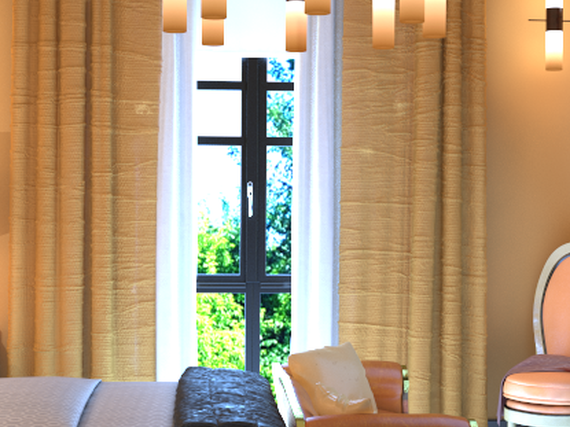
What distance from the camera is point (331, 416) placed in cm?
407

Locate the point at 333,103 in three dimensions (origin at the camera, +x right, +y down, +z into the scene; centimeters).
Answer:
(25, -56, 625)

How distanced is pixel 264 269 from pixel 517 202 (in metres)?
1.40

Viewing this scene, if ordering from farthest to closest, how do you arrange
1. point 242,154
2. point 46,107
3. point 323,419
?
1. point 242,154
2. point 46,107
3. point 323,419

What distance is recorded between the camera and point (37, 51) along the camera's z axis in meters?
6.15

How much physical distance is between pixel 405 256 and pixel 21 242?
1.95m

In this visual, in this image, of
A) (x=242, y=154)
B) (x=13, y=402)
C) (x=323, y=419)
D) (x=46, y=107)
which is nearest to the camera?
(x=323, y=419)

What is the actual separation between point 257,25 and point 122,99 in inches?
35.7

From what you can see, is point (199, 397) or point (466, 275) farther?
point (466, 275)

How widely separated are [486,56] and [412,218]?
970 millimetres

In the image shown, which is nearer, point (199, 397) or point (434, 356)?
point (199, 397)

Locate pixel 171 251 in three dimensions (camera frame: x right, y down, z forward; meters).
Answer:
(-0.57, 0.19, 6.17)

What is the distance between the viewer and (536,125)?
6.45 m

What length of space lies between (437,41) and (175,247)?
5.57 feet

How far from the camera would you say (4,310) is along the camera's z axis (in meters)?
6.28

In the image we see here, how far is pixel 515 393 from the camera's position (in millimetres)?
5859

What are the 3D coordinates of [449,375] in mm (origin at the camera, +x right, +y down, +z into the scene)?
(844, 829, 6208)

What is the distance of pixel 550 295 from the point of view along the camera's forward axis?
20.7 feet

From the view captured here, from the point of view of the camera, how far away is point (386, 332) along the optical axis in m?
6.28

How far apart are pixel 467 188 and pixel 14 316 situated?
2.38 meters

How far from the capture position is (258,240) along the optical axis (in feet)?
21.7

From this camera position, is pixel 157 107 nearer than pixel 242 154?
Yes

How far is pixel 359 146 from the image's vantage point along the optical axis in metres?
6.24
